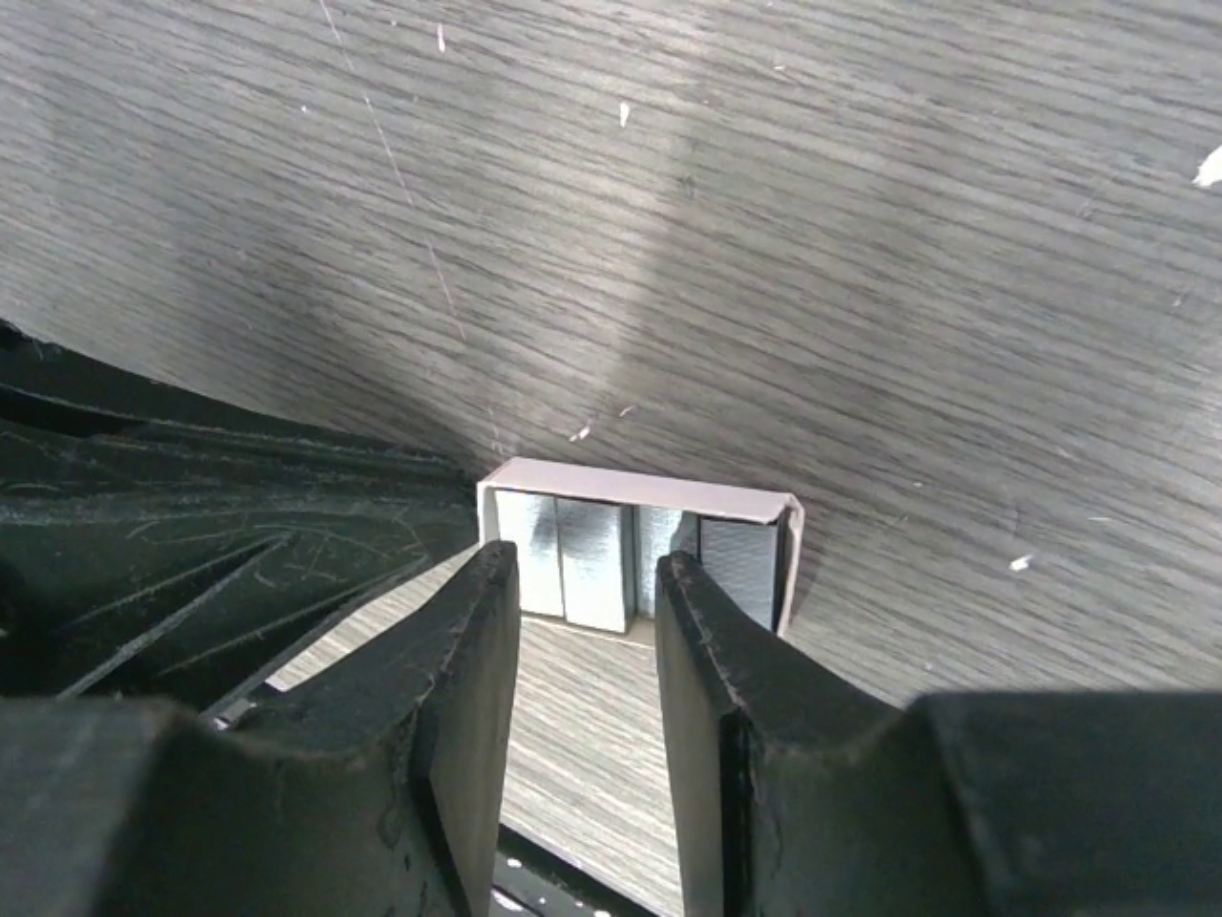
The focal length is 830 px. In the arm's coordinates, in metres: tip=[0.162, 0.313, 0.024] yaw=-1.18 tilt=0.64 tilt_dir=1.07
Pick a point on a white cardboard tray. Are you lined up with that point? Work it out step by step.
White cardboard tray: pixel (642, 486)
Where the gripper would land, going straight down: (600, 553)
Offset right in the picture: about 0.006 m
Offset up in the picture: about 0.013 m
Picture right, in the arm's axes = (cos(yaw), sin(yaw)) = (cos(-1.18), sin(-1.18)) = (0.381, -0.925)
Picture up, in the arm's axes = (-sin(yaw), cos(yaw)) = (0.925, 0.381)
Move = offset right * picture right + offset up * picture up = 0.006 * (0.381, -0.925) + 0.013 * (0.925, 0.381) = (0.014, -0.001) m
New position = tip + move = (0.162, 0.313) + (0.014, -0.001) = (0.176, 0.312) m
Distance to move = sqrt(0.014^2 + (-0.001)^2) = 0.014 m
Lined up (within 0.02 m)? 0.014 < 0.02, so yes
